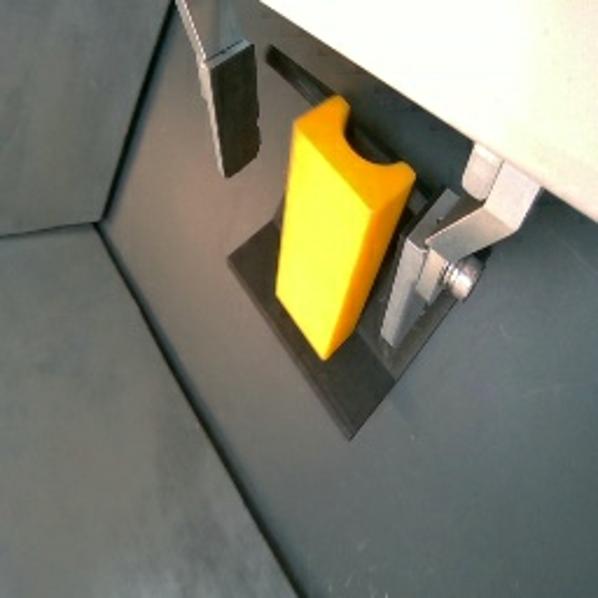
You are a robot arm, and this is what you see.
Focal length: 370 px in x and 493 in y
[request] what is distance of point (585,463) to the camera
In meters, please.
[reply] 0.180 meters
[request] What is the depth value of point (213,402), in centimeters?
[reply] 31.8 centimeters
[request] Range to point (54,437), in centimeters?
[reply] 31.1 centimeters
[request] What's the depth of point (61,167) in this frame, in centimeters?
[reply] 35.0 centimeters
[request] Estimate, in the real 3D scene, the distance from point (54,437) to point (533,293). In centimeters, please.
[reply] 36.4 centimeters
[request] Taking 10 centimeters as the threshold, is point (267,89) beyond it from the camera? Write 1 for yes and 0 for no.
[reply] 1
